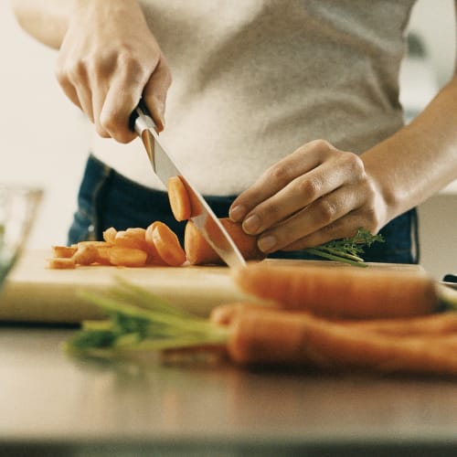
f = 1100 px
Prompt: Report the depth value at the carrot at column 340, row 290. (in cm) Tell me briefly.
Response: The carrot at column 340, row 290 has a depth from the camera of 69.8 centimeters.

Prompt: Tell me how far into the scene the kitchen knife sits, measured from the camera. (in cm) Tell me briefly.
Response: Along the camera's viewing axis, the kitchen knife is 95.1 centimeters out.

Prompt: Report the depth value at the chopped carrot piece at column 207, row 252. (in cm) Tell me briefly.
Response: The chopped carrot piece at column 207, row 252 lies at roughly 101.1 centimeters from the camera.

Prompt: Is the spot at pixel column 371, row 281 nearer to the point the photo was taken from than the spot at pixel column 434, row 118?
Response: Yes.

